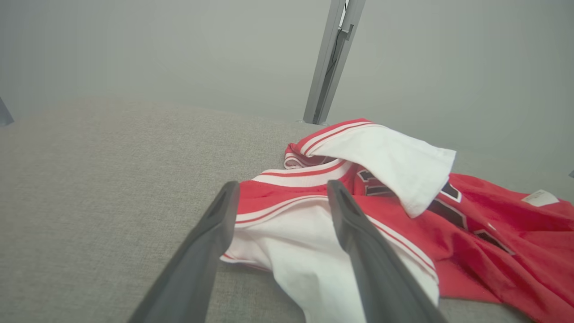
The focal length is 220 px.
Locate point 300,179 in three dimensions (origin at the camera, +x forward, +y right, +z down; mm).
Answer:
(179, 11, 5)

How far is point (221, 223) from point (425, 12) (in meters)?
0.662

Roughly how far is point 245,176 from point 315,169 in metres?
0.074

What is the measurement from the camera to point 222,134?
28.3 centimetres

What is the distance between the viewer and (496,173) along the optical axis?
346mm

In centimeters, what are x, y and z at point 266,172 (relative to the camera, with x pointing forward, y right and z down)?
(18.8, -1.8, -0.1)

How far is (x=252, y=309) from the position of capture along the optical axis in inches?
5.17

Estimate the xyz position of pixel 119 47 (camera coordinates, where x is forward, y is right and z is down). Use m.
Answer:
(0.531, -0.421, -0.317)

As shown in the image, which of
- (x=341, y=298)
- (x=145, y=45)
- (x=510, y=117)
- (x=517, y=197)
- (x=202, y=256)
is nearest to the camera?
(x=202, y=256)

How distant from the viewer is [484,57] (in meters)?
0.539

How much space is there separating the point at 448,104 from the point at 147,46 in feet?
2.715

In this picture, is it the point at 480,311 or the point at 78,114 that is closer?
the point at 480,311

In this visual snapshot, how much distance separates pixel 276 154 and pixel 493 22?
655 mm

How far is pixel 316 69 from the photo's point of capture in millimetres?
568

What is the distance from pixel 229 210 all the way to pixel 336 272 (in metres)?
0.068

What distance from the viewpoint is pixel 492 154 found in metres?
0.717

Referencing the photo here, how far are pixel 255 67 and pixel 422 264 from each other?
0.566 meters

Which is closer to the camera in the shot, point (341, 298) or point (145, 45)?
point (341, 298)

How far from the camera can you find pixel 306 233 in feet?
0.425

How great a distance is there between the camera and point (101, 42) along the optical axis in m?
0.523

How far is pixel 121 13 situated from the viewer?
1.595 feet

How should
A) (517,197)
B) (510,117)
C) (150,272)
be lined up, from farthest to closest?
1. (510,117)
2. (517,197)
3. (150,272)
